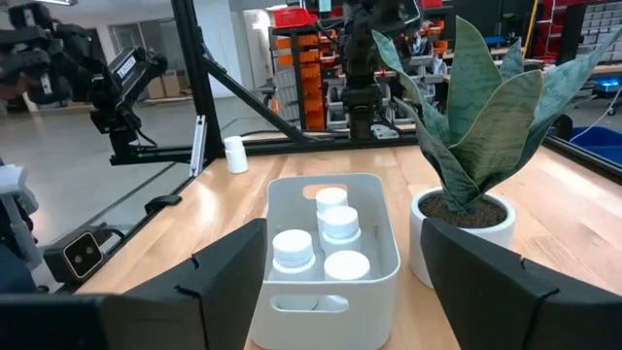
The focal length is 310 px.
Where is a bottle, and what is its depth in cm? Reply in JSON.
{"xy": [234, 146], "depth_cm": 64.2}
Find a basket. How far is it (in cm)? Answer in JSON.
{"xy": [353, 329], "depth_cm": 23.8}
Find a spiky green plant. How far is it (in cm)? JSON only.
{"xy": [480, 141], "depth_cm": 23.1}
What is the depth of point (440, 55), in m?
2.079
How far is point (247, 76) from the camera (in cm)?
508.7
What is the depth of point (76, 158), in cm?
368.9
